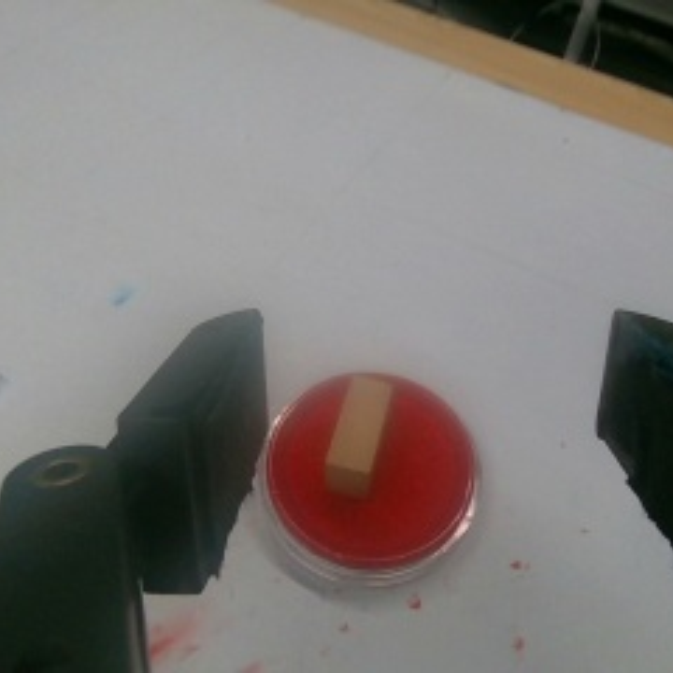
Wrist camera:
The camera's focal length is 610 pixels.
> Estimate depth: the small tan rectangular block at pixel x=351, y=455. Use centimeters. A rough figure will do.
It's roughly 19 centimeters from the lens.
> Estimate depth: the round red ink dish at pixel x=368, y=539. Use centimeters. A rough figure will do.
It's roughly 20 centimeters from the lens.
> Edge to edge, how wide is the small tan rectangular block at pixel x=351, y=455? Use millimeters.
Looks like 15 millimeters.
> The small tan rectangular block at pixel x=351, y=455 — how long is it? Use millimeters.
About 39 millimeters.
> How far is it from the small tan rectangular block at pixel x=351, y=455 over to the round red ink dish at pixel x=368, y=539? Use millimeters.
roughly 30 millimeters
